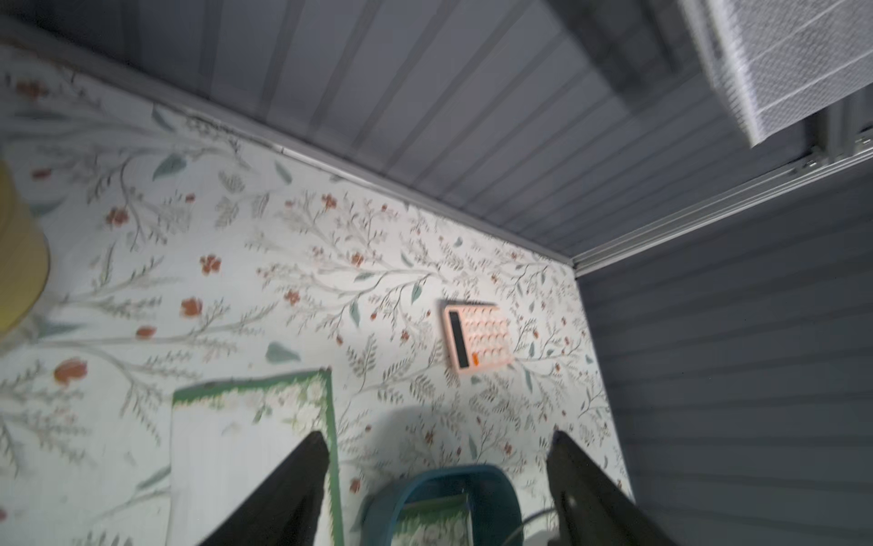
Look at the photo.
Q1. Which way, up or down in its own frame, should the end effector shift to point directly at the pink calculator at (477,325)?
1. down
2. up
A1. 1

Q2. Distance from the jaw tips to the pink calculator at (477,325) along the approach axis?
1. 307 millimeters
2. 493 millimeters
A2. 1

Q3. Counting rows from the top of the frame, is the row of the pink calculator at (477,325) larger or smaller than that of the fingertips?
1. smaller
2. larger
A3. 1

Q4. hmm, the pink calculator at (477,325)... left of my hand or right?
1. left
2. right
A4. 2

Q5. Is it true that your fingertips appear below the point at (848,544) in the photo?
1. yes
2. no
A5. 2

